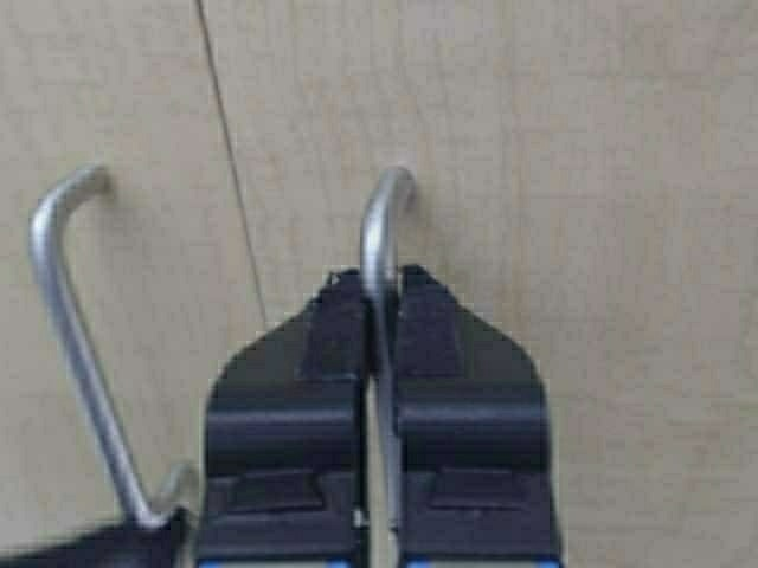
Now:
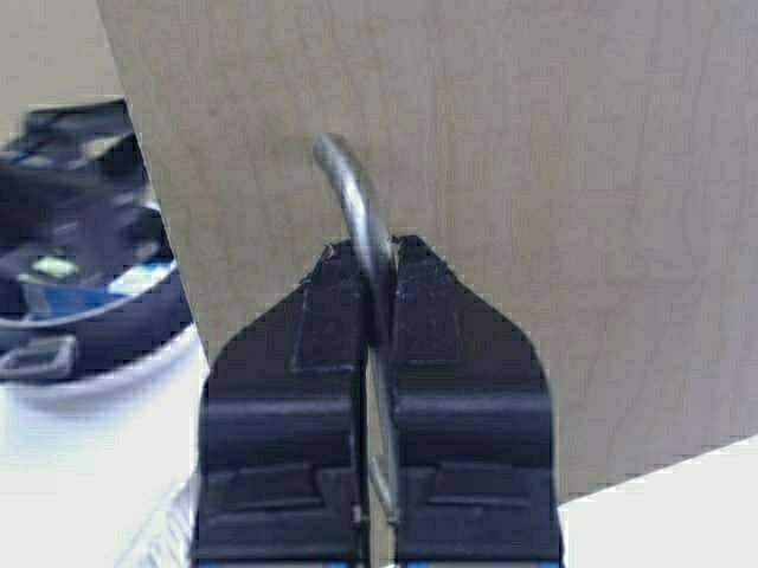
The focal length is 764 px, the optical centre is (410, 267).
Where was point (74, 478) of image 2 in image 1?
out of view
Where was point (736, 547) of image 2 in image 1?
out of view
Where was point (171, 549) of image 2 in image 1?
out of view
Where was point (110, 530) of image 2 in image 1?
out of view
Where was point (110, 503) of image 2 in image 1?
out of view
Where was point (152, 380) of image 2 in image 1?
out of view
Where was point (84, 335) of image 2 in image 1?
out of view
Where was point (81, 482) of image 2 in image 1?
out of view
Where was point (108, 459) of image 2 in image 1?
out of view
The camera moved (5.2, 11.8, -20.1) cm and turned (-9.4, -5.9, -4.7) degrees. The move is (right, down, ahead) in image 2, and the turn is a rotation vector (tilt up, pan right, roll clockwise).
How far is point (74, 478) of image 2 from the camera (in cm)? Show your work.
In image 1: out of view, so can't triangulate
Estimated depth ≈ 63.1 cm
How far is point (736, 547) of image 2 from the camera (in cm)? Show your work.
In image 1: out of view, so can't triangulate
Estimated depth ≈ 53.6 cm
